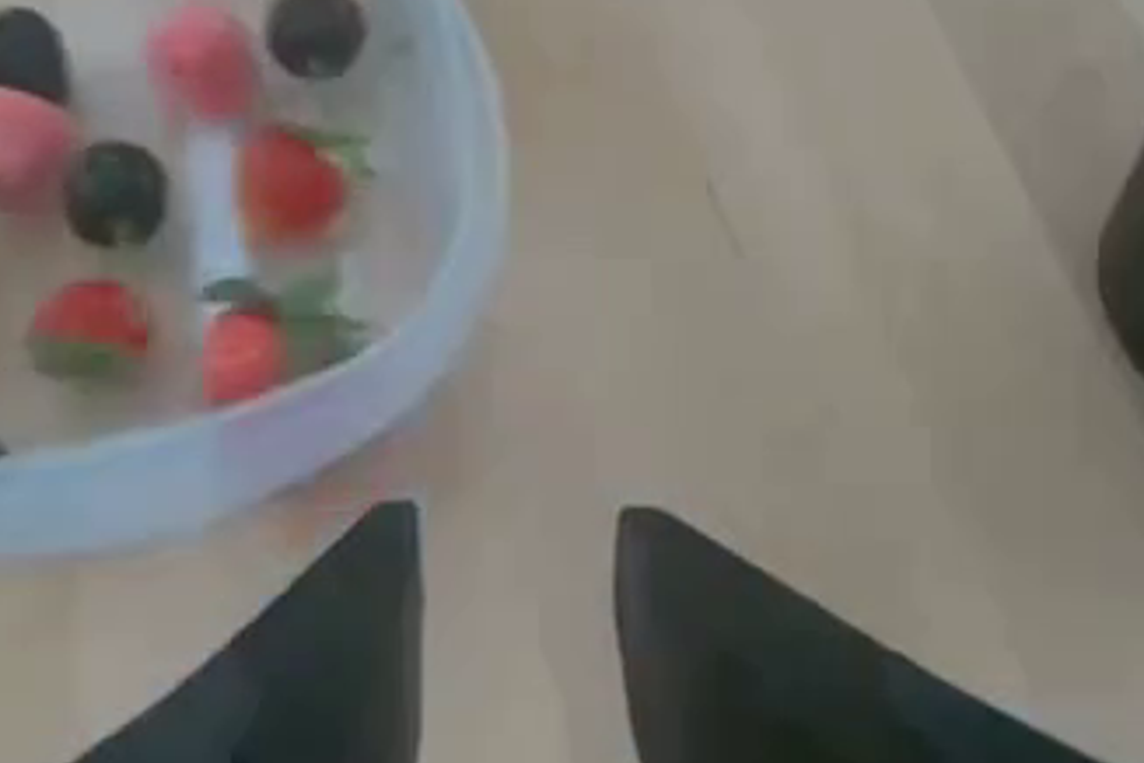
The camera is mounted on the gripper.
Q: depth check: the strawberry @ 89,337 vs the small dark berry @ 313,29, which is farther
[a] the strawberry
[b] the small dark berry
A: [b] the small dark berry
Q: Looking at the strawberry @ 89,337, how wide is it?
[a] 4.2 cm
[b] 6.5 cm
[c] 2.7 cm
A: [c] 2.7 cm
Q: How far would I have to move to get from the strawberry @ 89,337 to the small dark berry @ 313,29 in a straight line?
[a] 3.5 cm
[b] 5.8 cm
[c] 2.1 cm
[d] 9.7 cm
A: [d] 9.7 cm
